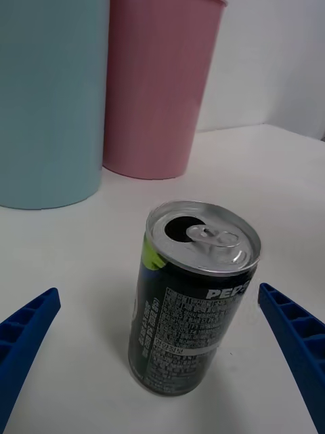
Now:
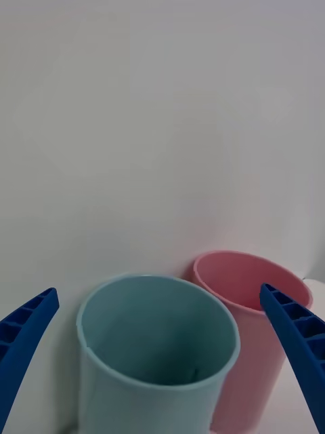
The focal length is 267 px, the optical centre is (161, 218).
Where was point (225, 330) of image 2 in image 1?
out of view
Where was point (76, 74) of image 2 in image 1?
out of view
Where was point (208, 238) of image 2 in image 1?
out of view
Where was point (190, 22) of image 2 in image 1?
out of view
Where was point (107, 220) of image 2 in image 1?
out of view
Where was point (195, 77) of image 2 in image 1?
out of view
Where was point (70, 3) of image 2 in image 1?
out of view
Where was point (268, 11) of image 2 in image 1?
out of view
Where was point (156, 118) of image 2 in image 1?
out of view
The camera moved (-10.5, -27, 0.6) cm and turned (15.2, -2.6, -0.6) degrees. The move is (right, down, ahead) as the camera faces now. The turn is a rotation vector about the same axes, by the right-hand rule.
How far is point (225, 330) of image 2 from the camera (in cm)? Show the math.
In image 1: out of view, so can't triangulate
Estimated depth ≈ 29.2 cm
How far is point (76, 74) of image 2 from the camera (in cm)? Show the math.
In image 1: out of view, so can't triangulate
Estimated depth ≈ 22.5 cm
